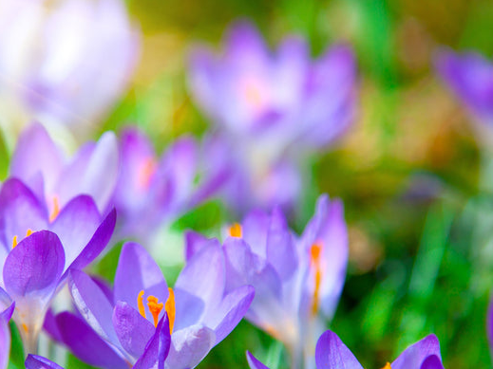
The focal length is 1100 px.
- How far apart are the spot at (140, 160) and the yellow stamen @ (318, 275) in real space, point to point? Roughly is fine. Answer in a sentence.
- Between the spot at (140, 160) and the yellow stamen @ (318, 275), the distance is 6 in.
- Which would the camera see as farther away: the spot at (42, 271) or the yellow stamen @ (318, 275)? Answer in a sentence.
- Checking the spot at (42, 271) against the yellow stamen @ (318, 275), the farther from the camera turns out to be the yellow stamen @ (318, 275).
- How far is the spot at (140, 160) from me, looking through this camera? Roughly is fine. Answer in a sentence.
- The spot at (140, 160) sits 20 in from the camera.
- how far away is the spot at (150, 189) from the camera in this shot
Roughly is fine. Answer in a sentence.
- From where the picture was taken, the spot at (150, 189) is about 19 in away.
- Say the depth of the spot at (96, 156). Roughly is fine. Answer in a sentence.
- The spot at (96, 156) sits 15 in from the camera.
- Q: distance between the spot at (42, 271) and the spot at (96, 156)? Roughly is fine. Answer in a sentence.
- Measured in 3D, the distance from the spot at (42, 271) to the spot at (96, 156) is 3 in.
